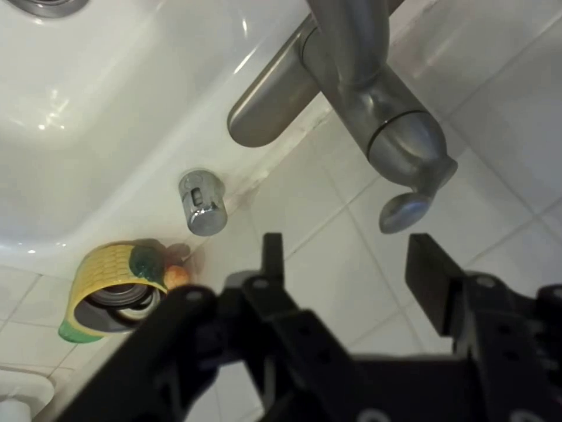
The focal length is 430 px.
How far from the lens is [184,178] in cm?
46.9

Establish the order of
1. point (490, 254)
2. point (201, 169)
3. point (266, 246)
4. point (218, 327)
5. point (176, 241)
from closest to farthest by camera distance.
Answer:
point (218, 327) → point (266, 246) → point (490, 254) → point (201, 169) → point (176, 241)

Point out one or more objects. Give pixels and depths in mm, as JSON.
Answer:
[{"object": "chrome cap", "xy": [204, 203], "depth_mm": 438}, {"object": "tap", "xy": [363, 111], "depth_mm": 297}, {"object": "yellow holder", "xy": [106, 282], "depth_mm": 465}]

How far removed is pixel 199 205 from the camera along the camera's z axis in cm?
43.7

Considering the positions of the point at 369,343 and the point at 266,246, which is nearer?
the point at 266,246

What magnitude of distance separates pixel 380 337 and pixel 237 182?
0.25 metres

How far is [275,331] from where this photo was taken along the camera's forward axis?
0.312 ft

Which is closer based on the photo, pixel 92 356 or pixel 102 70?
pixel 102 70

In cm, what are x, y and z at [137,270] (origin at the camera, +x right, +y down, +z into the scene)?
(-16.2, 6.7, 48.1)

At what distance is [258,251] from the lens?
0.48m

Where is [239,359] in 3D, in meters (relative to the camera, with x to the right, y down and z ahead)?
(-0.012, 0.042, 0.121)

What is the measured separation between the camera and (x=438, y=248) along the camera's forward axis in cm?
15.0

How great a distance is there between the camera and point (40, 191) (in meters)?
0.54

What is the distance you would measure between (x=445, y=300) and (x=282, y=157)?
0.37 metres

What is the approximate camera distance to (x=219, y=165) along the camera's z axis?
477mm

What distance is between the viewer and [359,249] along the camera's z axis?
14.95 inches

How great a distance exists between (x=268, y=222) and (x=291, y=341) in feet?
1.27

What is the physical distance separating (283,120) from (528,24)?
225 millimetres
